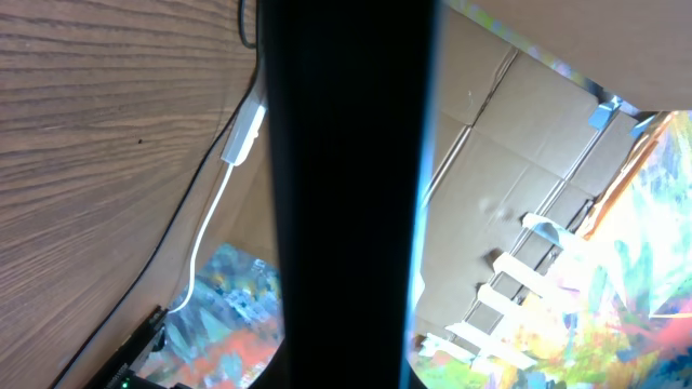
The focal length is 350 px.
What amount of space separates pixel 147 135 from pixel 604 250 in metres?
1.173

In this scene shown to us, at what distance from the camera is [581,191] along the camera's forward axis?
0.950 m

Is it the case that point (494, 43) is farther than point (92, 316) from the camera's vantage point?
Yes

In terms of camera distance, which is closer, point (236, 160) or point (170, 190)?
point (170, 190)

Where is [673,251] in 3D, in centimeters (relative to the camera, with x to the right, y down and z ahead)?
(93.5, 16.1, 99.8)

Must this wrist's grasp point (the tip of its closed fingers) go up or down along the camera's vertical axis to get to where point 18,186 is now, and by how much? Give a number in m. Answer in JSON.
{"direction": "up", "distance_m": 0.038}

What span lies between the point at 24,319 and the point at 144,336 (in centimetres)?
32.9

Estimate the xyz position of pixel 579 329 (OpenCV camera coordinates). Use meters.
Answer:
(0.727, 0.420, 1.091)

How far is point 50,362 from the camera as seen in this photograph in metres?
0.307

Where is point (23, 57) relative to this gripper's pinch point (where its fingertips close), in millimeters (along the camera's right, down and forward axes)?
(-136, -92, 52)

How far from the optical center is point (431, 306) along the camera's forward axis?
3.521 feet

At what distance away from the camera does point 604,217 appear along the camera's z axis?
97.0 centimetres

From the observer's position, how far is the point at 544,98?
2.881ft

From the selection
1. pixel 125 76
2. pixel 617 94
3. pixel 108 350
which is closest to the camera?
pixel 125 76

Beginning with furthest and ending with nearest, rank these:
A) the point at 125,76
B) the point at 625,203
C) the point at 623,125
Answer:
the point at 625,203
the point at 623,125
the point at 125,76

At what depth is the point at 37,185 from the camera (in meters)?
0.189

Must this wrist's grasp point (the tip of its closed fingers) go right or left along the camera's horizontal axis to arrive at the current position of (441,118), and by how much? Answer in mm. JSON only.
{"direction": "right", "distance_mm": 243}

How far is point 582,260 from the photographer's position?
3.325ft

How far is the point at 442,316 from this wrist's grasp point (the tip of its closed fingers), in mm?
1087

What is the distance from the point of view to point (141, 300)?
1.558ft

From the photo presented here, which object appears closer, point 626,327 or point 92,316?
point 92,316

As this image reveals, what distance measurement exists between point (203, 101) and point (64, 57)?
0.189m

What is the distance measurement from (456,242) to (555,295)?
0.359 meters

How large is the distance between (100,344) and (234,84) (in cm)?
34.2

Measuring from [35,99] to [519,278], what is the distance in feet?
3.713

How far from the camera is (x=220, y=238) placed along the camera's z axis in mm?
871

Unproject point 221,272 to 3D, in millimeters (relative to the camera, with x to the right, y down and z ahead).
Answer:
(-372, 230, 1038)
